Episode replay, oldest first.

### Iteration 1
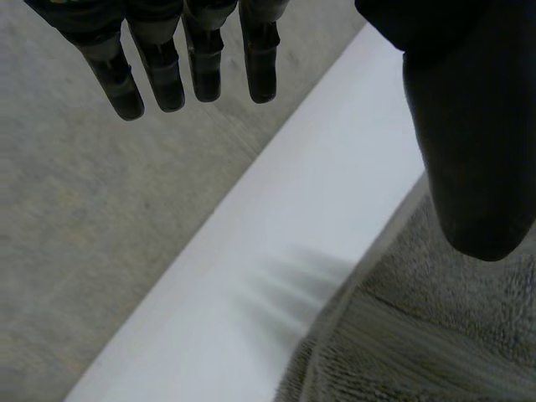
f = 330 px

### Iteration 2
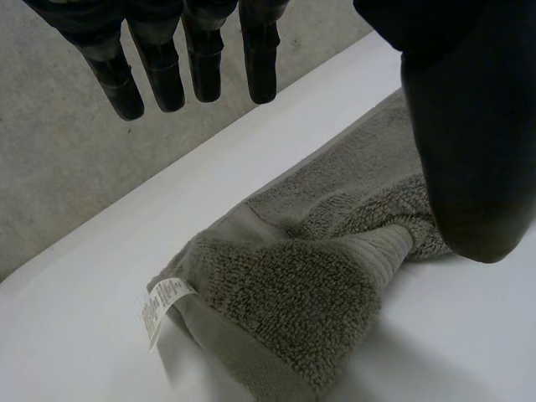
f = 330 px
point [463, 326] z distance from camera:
19.8 cm
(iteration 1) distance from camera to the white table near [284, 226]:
42.2 cm
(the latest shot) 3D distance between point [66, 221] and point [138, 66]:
32.7 cm
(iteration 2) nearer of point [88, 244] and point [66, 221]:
point [88, 244]
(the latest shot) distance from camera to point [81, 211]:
63.6 cm
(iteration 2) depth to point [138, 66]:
61.8 cm
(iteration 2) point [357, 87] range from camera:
56.7 cm
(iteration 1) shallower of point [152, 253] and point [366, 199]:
point [366, 199]
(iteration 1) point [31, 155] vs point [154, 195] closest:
point [31, 155]
